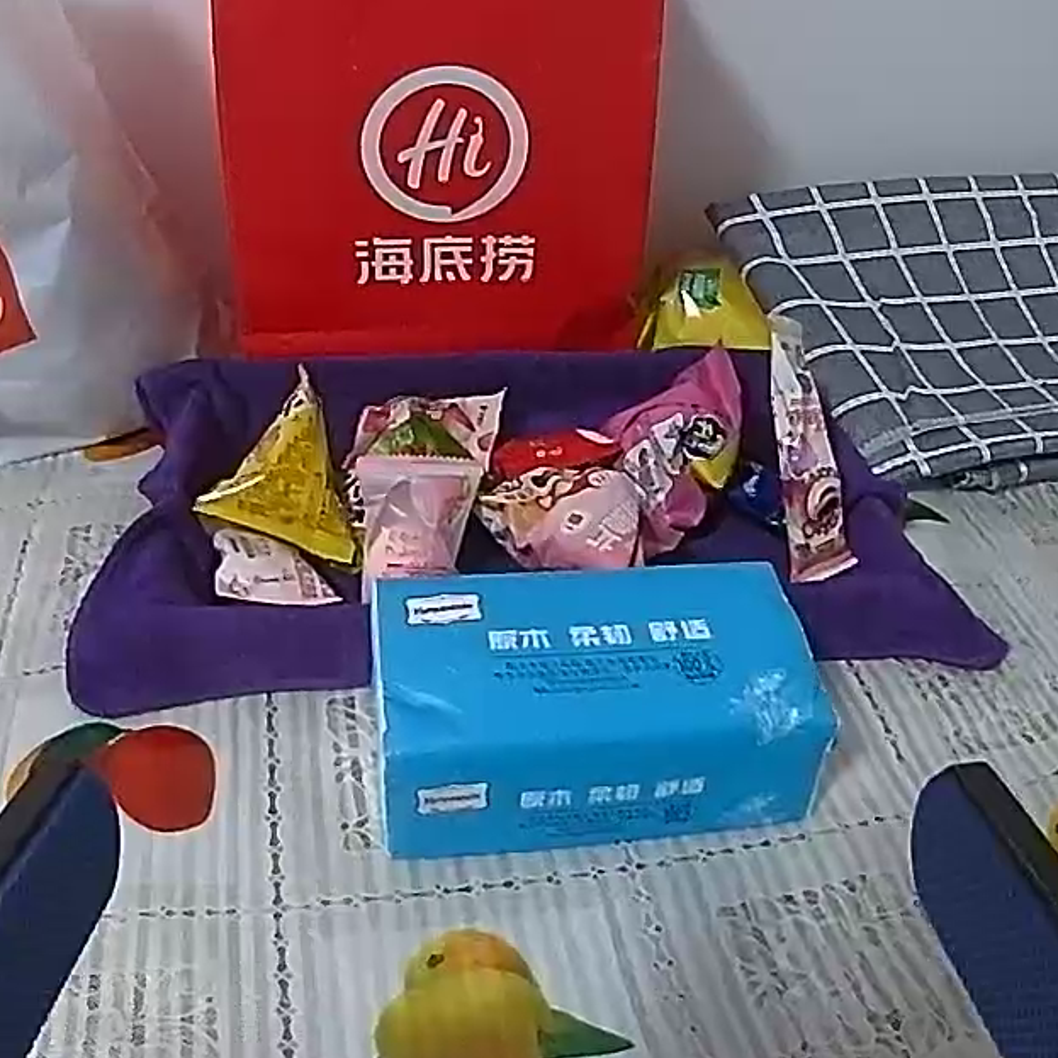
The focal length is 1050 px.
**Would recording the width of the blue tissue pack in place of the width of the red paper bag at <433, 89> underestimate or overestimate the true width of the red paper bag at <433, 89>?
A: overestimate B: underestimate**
B

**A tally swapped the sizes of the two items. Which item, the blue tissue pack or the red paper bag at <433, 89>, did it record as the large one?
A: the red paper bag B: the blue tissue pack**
B

